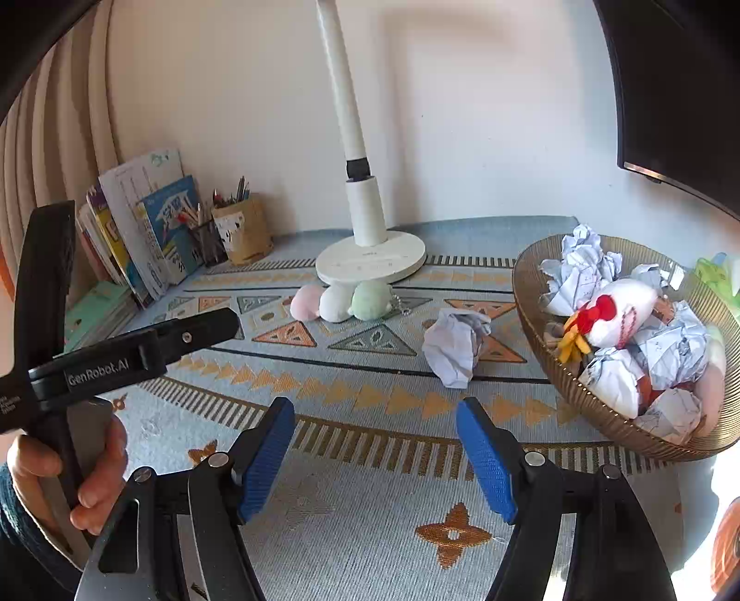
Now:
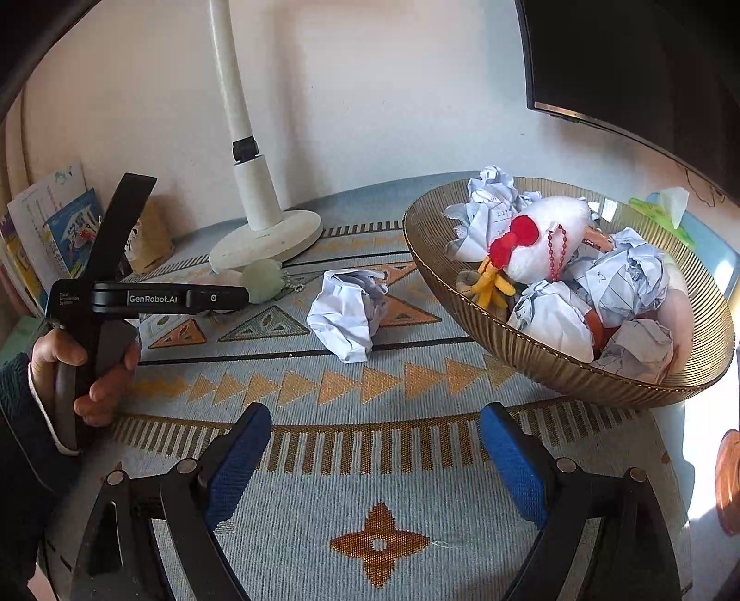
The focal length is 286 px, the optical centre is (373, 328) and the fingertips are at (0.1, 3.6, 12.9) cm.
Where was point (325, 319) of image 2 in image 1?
[439, 349]
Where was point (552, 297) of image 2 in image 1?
[617, 362]
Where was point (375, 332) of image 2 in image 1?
[475, 365]
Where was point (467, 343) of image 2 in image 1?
[544, 385]
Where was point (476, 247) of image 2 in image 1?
[564, 304]
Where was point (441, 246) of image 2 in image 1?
[535, 297]
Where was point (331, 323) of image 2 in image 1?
[443, 354]
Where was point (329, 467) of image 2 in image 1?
[425, 469]
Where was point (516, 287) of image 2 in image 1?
[591, 348]
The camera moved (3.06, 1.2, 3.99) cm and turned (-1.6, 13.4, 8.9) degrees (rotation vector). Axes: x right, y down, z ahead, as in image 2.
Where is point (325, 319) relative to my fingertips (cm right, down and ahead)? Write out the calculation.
Match in image 1: (439, 349)
Lens distortion: small
Corrected for the turn = (439, 349) rotated by (1.6, -13.4, -8.9) degrees = (373, 335)
Disparity in x = 373 - 325 = 48 px
Pixels from centre = 373 - 373 = 0 px
Depth = (focal length × move right - pixels from centre × move ahead) / disparity = (286 × 3.06 - 0 × 3.99) / 48 = (875.16 - 0) / 48 = 875.16 / 48 = 18.2 cm
Right of the camera = (x - centre x) × depth / focal length = (325 - 373) × 18.2 / 286 = -3.1 cm
Down from the camera = (y - centre y) × depth / focal length = (319 - 328) × 18.2 / 286 = -0.6 cm
From the fingertips = (right, down, depth) - fingertips = (-3.1, -0.6, 18.2) - (0.1, 3.6, 12.9) = (-3.2, -4.2, 5.3) cm
If I closed now, would that point be between the fingertips? no
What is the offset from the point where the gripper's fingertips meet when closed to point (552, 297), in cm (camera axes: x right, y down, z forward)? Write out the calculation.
Match in image 1: (617, 362)
Lens distortion: too large to triangulate
Estimated depth ≈ 12.0 cm
Right of the camera ≈ 8.8 cm
Down from the camera ≈ -1.5 cm
From the fingertips = (right, down, depth) - fingertips = (8.8, -1.5, 12.0) - (0.1, 3.6, 12.9) = (8.7, -5.1, -0.9) cm
If I closed now, would that point be between the fingertips? no
